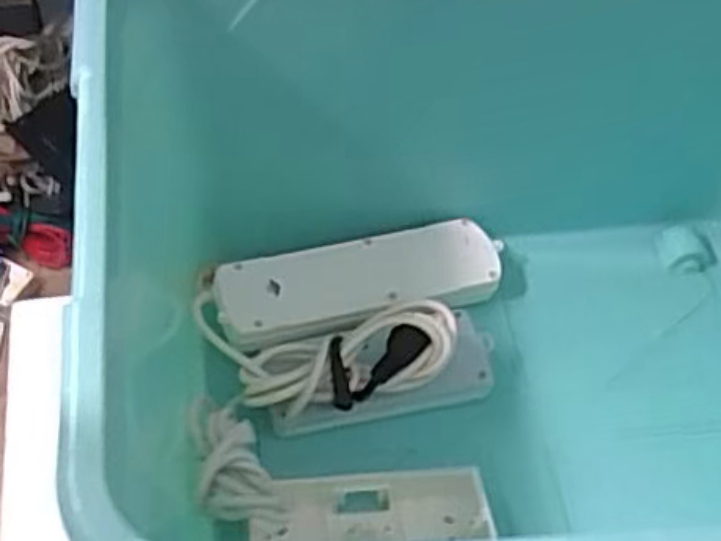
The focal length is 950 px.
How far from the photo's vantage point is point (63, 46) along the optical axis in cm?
172.4

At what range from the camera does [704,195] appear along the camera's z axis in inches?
34.44

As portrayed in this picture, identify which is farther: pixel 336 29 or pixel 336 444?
pixel 336 444

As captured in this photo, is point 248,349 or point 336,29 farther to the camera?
point 248,349

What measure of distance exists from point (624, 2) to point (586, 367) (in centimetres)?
29.1

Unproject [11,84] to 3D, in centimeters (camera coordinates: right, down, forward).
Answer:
(-63.8, -34.2, 166.4)

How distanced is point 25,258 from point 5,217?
0.283 feet

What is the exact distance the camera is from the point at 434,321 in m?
0.736

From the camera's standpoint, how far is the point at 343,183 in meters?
0.817

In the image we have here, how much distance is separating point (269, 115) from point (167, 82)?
87 mm

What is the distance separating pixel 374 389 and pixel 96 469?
0.366m

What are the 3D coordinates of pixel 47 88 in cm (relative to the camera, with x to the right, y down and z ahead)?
(-59.9, -34.9, 175.1)

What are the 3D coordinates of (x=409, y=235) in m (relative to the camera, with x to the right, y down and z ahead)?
(0.040, -0.031, 0.839)

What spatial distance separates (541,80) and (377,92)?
0.129 meters

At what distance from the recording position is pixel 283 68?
71.4 centimetres

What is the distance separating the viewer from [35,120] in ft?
5.315

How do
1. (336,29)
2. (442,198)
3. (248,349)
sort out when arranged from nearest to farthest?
1. (336,29)
2. (248,349)
3. (442,198)

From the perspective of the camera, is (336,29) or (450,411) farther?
(450,411)

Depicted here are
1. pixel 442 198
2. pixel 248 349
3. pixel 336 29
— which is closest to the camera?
pixel 336 29

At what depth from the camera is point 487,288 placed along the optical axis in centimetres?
82.5

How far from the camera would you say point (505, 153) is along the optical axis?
0.825 metres

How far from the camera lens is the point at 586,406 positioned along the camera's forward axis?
79.5cm

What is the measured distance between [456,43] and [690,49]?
0.184 meters
